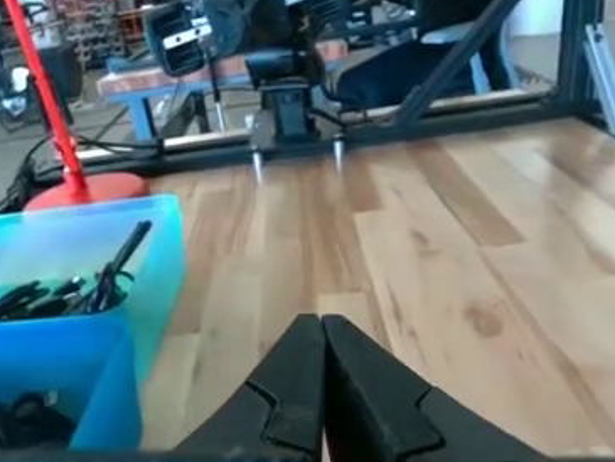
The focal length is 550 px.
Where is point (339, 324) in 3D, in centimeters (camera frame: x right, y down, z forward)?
(0.6, 1.7, 10.1)

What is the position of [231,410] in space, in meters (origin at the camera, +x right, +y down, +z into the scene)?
(-0.010, 0.022, 0.066)

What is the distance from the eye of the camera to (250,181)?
2.246ft

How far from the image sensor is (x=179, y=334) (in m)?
0.40

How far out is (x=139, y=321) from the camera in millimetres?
345

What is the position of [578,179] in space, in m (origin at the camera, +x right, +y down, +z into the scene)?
(0.271, -0.051, 0.565)

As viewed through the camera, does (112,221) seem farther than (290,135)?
No

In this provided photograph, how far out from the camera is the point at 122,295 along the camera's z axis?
0.33 m

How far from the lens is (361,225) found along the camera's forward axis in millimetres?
530

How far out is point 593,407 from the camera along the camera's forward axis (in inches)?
11.61

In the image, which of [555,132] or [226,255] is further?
[555,132]

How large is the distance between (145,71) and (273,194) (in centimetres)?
134.8

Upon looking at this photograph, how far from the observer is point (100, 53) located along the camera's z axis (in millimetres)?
5073

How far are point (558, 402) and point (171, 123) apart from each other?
6.127ft

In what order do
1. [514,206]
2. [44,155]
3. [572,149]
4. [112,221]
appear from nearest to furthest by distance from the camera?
[112,221] → [514,206] → [572,149] → [44,155]

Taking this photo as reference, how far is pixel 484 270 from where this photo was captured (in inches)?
16.94

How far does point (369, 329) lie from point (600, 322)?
14.7cm

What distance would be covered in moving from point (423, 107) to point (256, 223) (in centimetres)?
30.5

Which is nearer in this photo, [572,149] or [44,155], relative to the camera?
[572,149]

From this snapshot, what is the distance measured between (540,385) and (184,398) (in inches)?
8.33

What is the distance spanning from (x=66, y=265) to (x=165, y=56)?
0.22m

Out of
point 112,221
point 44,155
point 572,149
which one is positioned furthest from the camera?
point 44,155

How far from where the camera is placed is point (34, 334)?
30.5 centimetres
